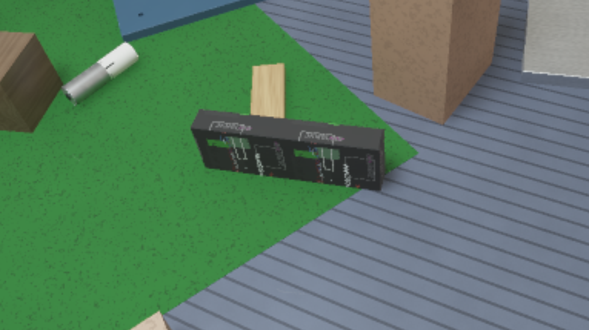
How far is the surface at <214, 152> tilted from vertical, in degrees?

Around 0°

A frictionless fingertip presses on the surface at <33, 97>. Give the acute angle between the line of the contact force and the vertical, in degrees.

Around 90°

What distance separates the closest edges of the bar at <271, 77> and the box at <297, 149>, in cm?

Around 1.8 cm

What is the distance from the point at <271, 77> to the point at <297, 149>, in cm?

Around 10.5 cm

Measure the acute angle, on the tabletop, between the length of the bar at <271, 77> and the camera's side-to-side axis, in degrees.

Around 90°

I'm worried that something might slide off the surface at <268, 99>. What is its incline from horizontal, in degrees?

Around 0°

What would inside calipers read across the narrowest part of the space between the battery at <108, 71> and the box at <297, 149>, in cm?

Around 12.2 cm

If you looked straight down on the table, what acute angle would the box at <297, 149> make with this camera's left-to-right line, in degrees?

Around 15°

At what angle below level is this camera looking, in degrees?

Around 51°

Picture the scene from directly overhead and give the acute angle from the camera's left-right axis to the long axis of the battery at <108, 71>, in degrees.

Around 48°

